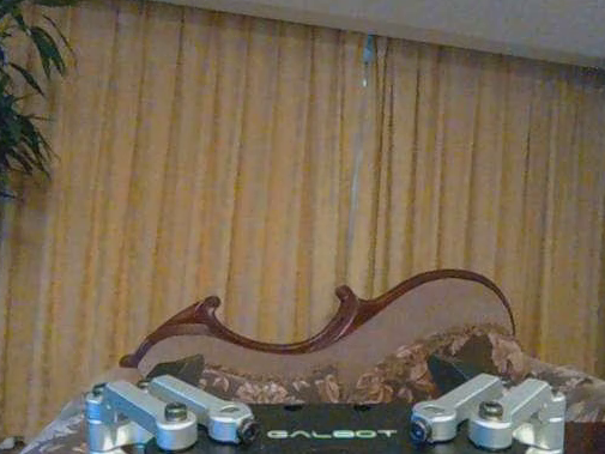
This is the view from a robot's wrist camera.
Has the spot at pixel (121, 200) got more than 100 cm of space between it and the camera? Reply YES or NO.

YES

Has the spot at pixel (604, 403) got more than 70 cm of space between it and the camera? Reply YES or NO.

YES

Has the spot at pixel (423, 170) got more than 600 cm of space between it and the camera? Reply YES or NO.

NO

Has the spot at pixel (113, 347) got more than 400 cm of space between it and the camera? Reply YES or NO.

NO

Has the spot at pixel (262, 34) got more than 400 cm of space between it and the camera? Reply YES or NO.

NO

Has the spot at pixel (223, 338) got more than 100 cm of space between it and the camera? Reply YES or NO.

YES

